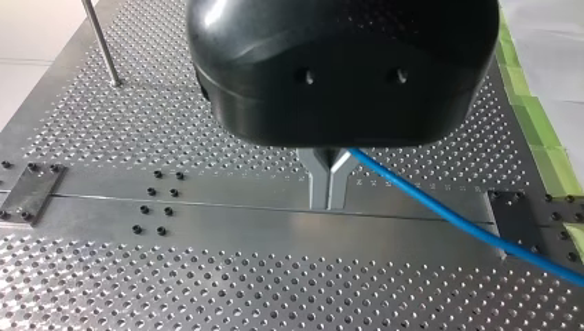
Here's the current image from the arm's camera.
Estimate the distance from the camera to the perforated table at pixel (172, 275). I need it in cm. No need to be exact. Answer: 48 cm.
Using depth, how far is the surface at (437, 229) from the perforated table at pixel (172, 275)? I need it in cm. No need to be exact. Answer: 33 cm.
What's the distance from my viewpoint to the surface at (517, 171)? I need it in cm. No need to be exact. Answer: 59 cm.
